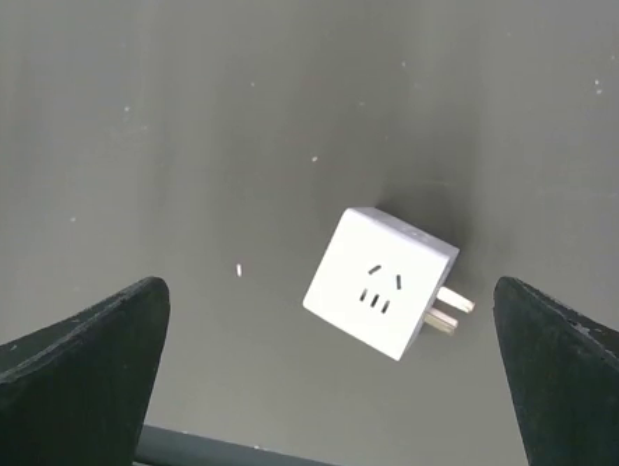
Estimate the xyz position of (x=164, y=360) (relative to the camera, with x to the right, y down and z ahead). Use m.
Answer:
(-0.102, 0.089, 0.395)

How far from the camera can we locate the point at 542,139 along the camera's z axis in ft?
0.980

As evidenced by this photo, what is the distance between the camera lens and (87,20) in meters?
0.407

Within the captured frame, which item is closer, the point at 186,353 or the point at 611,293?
the point at 611,293

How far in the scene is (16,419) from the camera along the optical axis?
0.084 m

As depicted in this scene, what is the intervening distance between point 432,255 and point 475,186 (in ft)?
0.229

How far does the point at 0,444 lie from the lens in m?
0.081

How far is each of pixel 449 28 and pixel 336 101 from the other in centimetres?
8.1

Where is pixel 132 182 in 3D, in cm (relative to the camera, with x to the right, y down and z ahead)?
(-12.6, -3.6, 39.8)

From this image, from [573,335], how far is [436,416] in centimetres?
24.7

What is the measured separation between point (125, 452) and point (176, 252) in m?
0.270

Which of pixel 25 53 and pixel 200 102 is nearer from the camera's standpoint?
pixel 200 102

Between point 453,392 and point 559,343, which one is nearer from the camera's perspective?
point 559,343

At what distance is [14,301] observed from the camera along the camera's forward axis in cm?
44.2

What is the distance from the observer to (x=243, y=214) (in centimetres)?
36.8

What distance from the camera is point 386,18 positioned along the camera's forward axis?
328 mm

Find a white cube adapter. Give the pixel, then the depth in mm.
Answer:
(379, 283), 276 mm

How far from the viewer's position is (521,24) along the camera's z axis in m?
0.300
